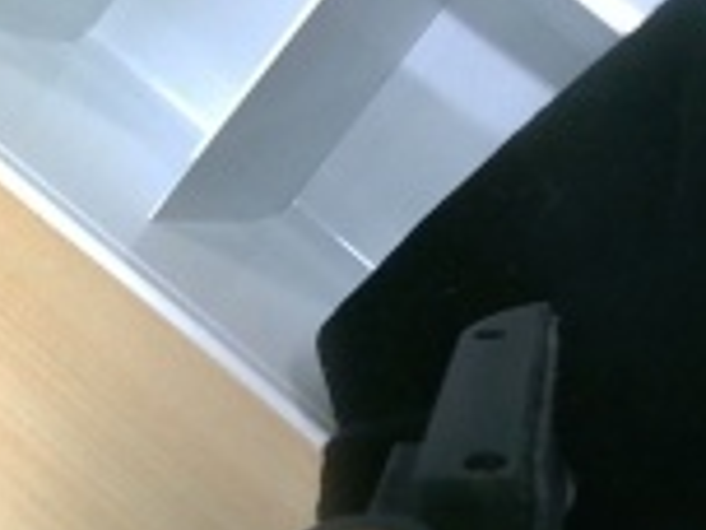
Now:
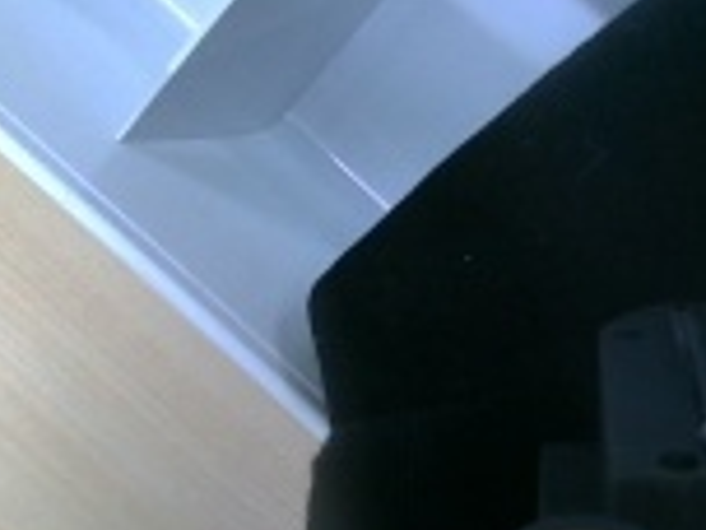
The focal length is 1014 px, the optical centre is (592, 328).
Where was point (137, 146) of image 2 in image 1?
[166, 225]
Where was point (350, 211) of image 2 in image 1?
[348, 279]
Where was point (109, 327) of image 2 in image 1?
[137, 402]
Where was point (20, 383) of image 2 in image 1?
[57, 458]
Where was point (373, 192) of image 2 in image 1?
[368, 262]
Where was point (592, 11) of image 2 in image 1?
[551, 90]
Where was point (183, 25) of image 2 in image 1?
[198, 127]
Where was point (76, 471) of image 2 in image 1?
out of view
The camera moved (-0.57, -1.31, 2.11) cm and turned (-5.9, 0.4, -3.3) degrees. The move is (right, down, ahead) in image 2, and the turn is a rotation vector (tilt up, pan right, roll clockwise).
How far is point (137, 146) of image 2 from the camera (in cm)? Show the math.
In image 1: (166, 225)
Lens distortion: small
With the camera's turn undone = (166, 225) rotated by (5.9, -0.4, 3.3) degrees = (160, 92)
Parallax in y = 92 − 146 = -54 px
Pixels from centre = 92 − 328 = -236 px
Depth = (focal length × move down − pixels from centre × move ahead) / parallax = (1014 × (-1.31) − (-236) × 2.11) / (-54) = (-1328.34 − (-497.96)) / (-54) = -830.38 / (-54) = 15.4 cm
